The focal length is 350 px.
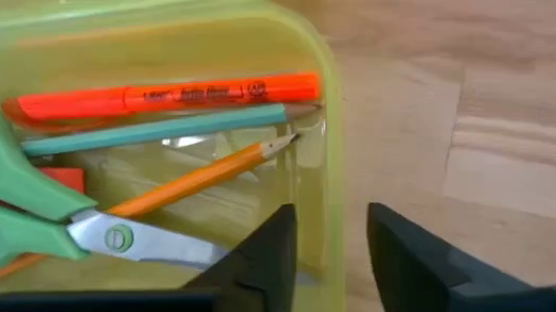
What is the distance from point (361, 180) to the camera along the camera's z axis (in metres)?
0.12

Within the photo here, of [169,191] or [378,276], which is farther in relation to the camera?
[169,191]

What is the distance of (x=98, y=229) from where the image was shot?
0.475 feet

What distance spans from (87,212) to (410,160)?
0.13 meters

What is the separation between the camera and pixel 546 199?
104 mm

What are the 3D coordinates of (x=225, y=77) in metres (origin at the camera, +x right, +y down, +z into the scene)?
(-0.020, -0.030, 0.135)

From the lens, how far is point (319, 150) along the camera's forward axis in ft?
0.41

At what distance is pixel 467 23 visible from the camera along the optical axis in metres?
0.11

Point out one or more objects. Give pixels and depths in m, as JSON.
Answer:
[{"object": "green pencil", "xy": [148, 134], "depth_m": 0.140}, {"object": "red-orange marker", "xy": [169, 96], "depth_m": 0.133}, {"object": "wooden pencil", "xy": [196, 177], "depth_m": 0.137}]

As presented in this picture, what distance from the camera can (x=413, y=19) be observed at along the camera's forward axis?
0.373ft

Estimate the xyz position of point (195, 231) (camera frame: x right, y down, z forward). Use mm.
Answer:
(-34, 31, 146)

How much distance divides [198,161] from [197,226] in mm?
27

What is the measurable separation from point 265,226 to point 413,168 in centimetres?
6.0

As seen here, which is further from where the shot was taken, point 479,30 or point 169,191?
point 169,191

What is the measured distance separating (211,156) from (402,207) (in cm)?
7.6

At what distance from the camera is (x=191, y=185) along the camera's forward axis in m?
0.14

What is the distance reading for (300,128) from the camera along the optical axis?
0.13 metres

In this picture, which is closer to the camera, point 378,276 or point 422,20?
point 378,276
